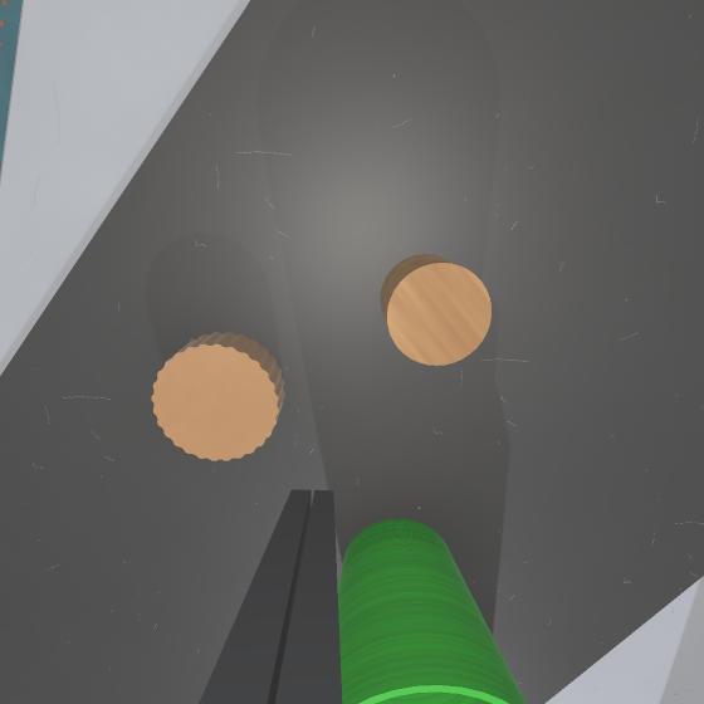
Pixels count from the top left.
Between the cup at (414, 625) and the cap at (219, 396), the greater distance from the camera belongs to the cap.
The distance between the lens and the cylinder at (435, 309) is 191 mm.
The range from the camera to the point at (699, 493) is 263 mm.
